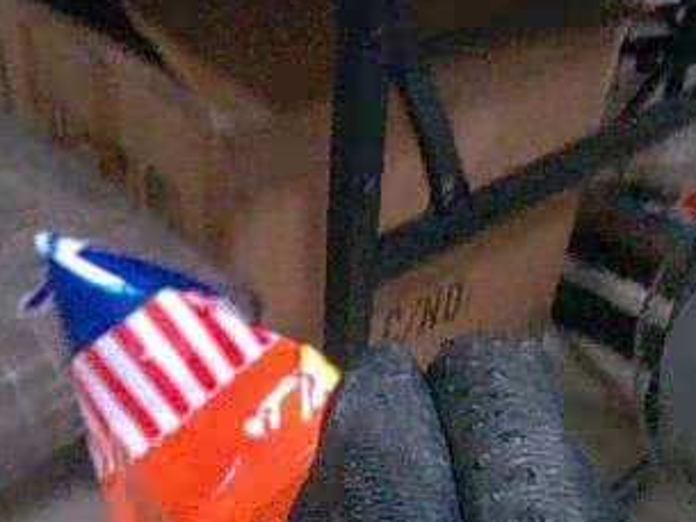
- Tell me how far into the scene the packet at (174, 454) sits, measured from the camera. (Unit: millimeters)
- 116 millimeters
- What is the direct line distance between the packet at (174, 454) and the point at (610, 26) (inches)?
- 36.6 inches
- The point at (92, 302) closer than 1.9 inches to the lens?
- No
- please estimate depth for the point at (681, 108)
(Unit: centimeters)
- 85.9 centimeters
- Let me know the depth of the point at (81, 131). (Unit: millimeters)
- 860 millimeters
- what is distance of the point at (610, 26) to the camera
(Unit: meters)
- 0.956 meters
